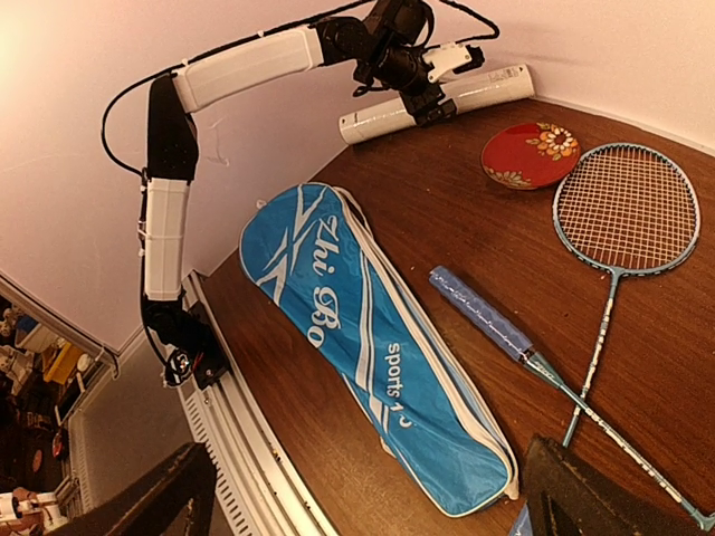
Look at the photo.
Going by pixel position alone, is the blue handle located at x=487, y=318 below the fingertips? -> No.
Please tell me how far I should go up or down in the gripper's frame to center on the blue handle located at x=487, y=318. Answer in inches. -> Down: 4.8in.
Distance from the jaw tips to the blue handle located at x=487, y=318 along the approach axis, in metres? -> 0.274m.
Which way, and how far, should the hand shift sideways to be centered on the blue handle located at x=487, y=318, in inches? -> Right: 5.2in.
